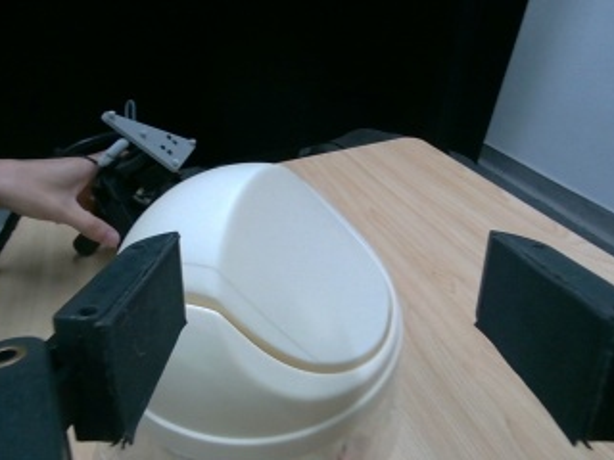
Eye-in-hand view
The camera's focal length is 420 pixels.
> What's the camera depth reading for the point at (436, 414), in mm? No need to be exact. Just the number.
295
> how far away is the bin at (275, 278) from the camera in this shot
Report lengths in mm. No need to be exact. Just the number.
152
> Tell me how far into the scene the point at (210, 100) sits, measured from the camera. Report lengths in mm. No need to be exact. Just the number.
1179
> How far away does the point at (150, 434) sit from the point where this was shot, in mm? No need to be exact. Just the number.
153
